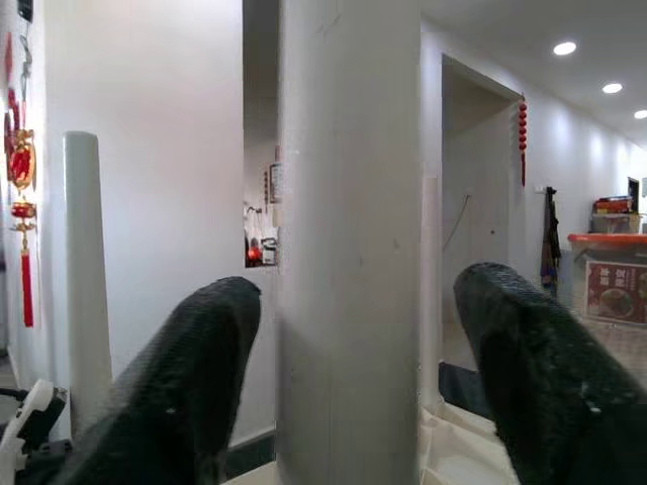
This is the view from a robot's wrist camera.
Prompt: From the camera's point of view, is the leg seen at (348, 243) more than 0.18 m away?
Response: no

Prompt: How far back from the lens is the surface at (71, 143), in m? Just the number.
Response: 0.431

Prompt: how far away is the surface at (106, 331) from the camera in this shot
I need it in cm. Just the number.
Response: 44.0

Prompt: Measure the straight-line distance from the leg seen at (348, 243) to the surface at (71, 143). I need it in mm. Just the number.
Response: 451

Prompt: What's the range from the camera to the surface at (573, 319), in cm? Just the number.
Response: 6.9

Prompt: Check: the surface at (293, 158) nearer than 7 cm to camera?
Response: no

